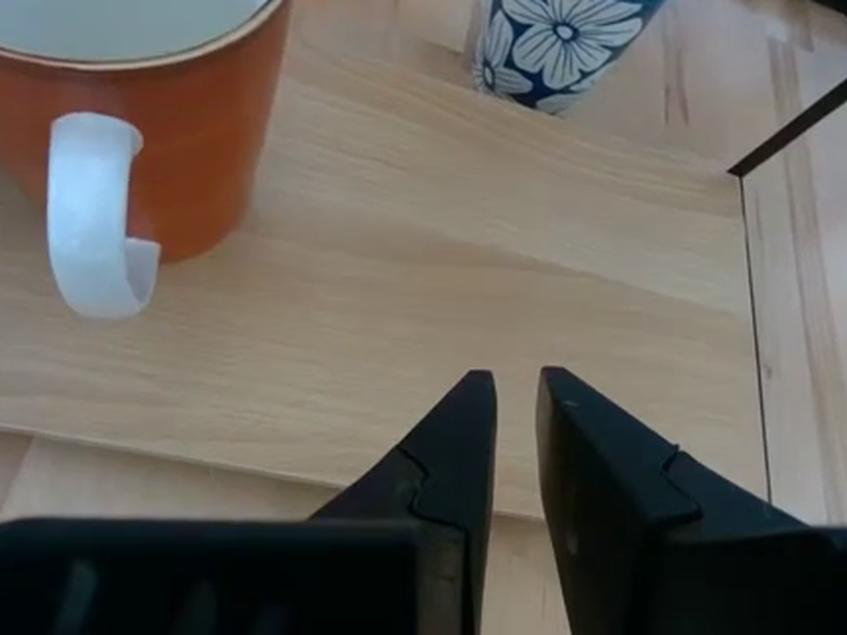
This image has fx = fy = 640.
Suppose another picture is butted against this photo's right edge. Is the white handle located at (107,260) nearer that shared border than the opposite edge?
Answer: no
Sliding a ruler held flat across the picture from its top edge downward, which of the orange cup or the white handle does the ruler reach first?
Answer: the orange cup
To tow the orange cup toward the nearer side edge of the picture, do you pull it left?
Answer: yes
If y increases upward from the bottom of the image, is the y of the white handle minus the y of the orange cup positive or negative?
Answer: negative
